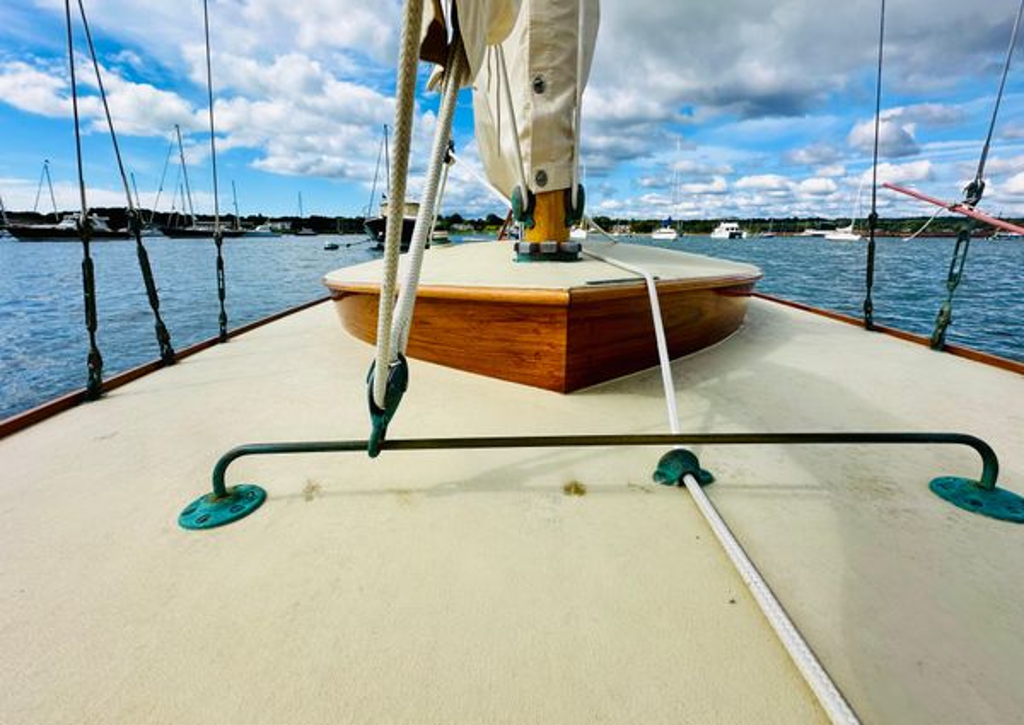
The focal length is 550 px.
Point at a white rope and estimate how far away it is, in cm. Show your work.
Location: (427, 198)
Edge pixels: (393, 359), (458, 41)
Size in the image = √((458 − 393)² + (359 − 41)²) = 325 px
Physical size ≈ 40.2 cm
Distance from the camera = focal length × physical size / size in the image = 550 × 40.2 / 325 = 68.0 cm
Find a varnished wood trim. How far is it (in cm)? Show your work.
Location: (550, 292)
Edge pixels: (335, 292), (758, 278)
Size in the image = √((758 − 335)² + (292 − 278)²) = 423 px
Physical size ≈ 80.5 cm
Distance from the camera = focal length × physical size / size in the image = 550 × 80.5 / 423 = 104.7 cm
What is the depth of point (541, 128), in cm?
128.6
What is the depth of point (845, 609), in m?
0.612
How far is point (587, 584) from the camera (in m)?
0.649
